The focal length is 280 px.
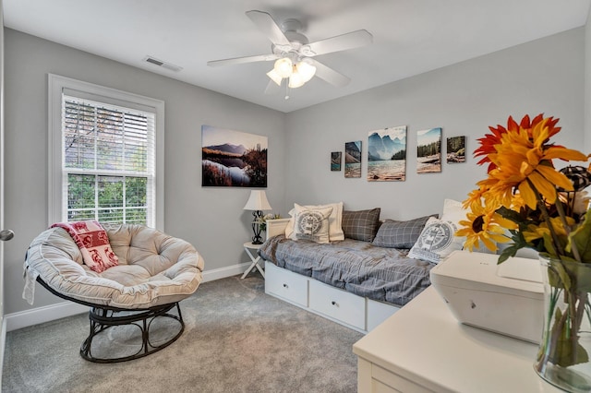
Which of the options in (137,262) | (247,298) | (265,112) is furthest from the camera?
(265,112)

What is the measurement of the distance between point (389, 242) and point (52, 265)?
2.74 m

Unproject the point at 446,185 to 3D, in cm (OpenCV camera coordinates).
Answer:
(156, -11, 284)

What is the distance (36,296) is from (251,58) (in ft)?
9.01

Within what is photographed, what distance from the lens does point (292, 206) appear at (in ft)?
14.5

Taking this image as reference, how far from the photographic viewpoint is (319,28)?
2.16 m

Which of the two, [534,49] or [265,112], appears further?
[265,112]

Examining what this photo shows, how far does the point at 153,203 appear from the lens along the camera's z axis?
3.09 meters

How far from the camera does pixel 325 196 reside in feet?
13.0

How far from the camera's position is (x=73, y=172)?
2.57 meters

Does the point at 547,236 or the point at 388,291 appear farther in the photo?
the point at 388,291

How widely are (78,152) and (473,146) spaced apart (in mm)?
3789

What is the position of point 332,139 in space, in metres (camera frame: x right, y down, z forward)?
(0.52, -0.80, 3.85)

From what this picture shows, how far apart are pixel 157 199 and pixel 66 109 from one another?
1157 mm

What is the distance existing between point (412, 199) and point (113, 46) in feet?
11.0

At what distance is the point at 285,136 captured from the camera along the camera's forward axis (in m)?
4.48

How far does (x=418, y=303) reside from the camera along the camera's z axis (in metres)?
0.93

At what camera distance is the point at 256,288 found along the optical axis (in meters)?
3.30

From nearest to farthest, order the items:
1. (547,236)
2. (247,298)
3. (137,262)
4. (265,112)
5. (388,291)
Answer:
(547,236) → (388,291) → (137,262) → (247,298) → (265,112)

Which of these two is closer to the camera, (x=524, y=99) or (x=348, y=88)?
(x=524, y=99)

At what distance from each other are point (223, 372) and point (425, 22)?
287 cm

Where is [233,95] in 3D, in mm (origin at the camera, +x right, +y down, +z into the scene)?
(-841, -1365, 3713)

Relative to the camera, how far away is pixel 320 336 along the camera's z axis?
2232 mm
